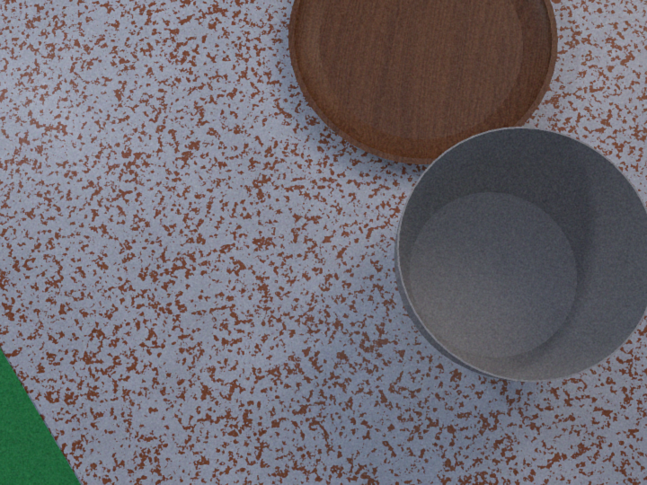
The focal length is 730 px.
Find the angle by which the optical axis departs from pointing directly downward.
11°
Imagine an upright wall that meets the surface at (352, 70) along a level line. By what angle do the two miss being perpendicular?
0°
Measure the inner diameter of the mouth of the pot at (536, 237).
16.7 cm
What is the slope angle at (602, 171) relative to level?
89°
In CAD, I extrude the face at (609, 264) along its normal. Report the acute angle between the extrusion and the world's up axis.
78°
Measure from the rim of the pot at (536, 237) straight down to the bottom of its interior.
10.3 cm
